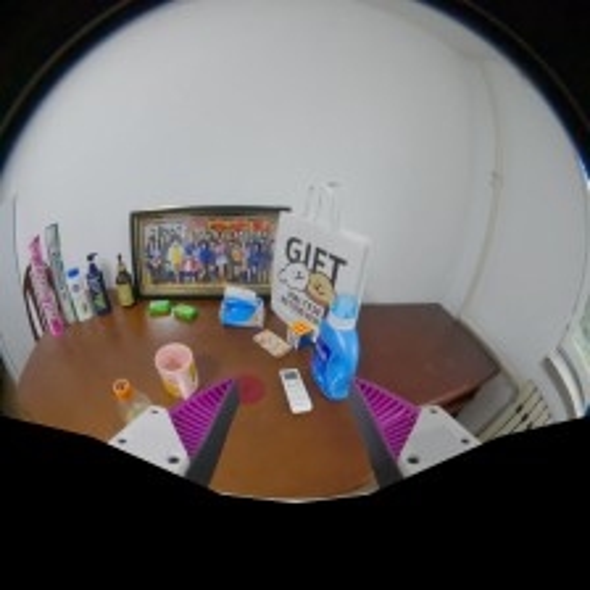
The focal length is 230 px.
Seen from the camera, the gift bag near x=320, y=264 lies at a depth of 63 centimetres.
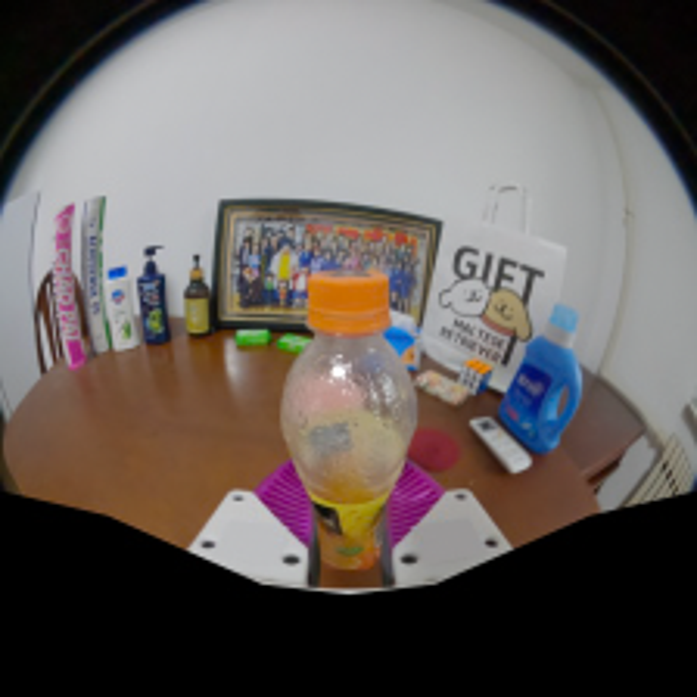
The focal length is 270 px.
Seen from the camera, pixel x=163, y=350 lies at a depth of 55 centimetres.
